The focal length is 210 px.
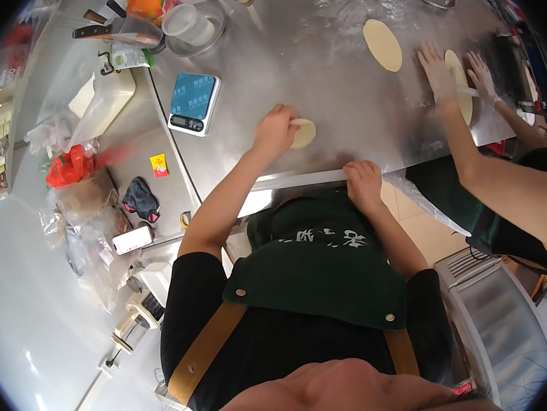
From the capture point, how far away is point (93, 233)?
1.827 ft

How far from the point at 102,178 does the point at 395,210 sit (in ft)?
5.398

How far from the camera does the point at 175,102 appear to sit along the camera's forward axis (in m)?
0.494

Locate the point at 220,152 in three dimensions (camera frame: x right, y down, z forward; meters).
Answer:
(-0.147, -0.148, 0.557)

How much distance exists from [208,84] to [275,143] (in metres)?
0.283

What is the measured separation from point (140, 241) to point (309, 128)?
2.281ft

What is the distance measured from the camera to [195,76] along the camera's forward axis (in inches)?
18.02

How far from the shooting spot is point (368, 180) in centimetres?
41.7

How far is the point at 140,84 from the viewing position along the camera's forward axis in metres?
0.500

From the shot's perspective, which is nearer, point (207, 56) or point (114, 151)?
point (207, 56)

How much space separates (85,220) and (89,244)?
0.319 feet

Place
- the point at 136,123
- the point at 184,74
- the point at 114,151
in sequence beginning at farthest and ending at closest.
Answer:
1. the point at 114,151
2. the point at 136,123
3. the point at 184,74

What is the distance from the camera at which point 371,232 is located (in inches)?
14.84

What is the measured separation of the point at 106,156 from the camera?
0.649 m

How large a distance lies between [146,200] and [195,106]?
1.255ft

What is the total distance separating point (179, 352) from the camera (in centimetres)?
17.4

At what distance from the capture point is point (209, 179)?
0.596 metres

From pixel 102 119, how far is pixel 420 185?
43.64 inches

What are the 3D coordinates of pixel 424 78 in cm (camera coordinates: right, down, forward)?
(41.8, -35.6, 38.6)

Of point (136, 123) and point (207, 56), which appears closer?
point (207, 56)

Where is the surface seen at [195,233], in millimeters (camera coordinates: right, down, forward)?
(-137, 48, 348)

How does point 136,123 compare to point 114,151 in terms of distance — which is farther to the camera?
point 114,151

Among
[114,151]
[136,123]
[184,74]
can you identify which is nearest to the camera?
[184,74]
